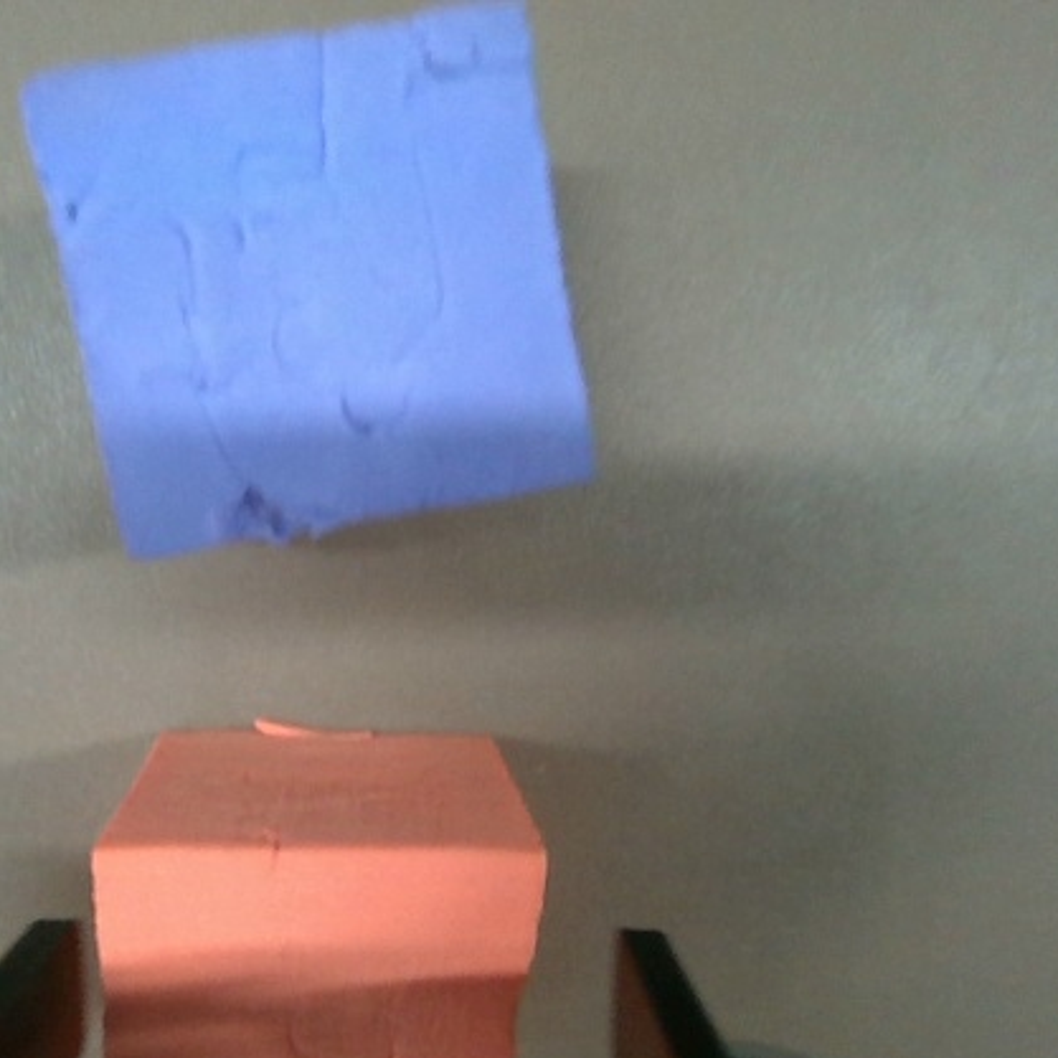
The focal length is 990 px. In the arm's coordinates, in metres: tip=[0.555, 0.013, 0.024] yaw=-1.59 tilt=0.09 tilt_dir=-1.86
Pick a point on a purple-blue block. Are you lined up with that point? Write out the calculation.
Purple-blue block: pixel (310, 252)
Going straight down, the gripper lands at: (349, 991)
Offset right in the image ~ -0.002 m
Offset up in the image ~ 0.111 m
Image right, in the arm's axes = (cos(yaw), sin(yaw)) = (cos(-1.59), sin(-1.59)) = (-0.019, -1.000)
Image up, in the arm's axes = (-sin(yaw), cos(yaw)) = (1.000, -0.019)
Move = offset right * image right + offset up * image up = -0.002 * (-0.019, -1.000) + 0.111 * (1.000, -0.019) = (0.111, 0.000) m
Target = tip + move = (0.555, 0.013) + (0.111, 0.000) = (0.666, 0.013) m
Distance to move = sqrt(0.111**2 + 0.000**2) = 0.111 m
Lined up (within 0.02 m)? 0.111 >= 0.02, so no
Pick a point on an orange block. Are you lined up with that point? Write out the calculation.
Orange block: pixel (315, 901)
Going straight down, the gripper lands at: (349, 991)
Offset right in the image ~ -0.005 m
Offset up in the image ~ 0.028 m
Image right, in the arm's axes = (cos(yaw), sin(yaw)) = (cos(-1.59), sin(-1.59)) = (-0.019, -1.000)
Image up, in the arm's axes = (-sin(yaw), cos(yaw)) = (1.000, -0.019)
Move = offset right * image right + offset up * image up = -0.005 * (-0.019, -1.000) + 0.028 * (1.000, -0.019) = (0.028, 0.004) m
Target = tip + move = (0.555, 0.013) + (0.028, 0.004) = (0.583, 0.017) m
Distance to move = sqrt(0.028**2 + 0.004**2) = 0.028 m
Lined up (within 0.02 m)? 0.028 >= 0.02, so no
